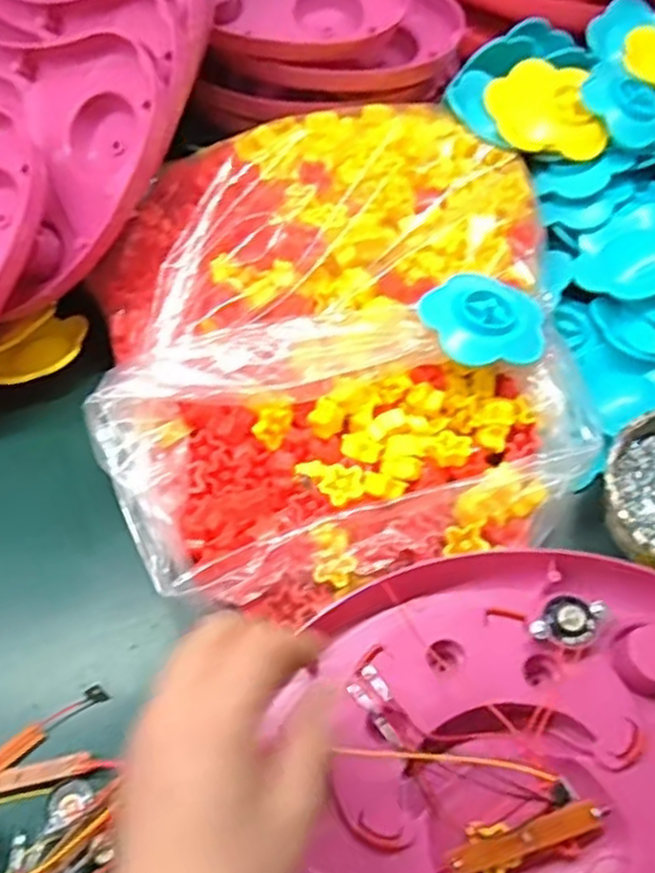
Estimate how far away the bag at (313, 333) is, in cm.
50.1
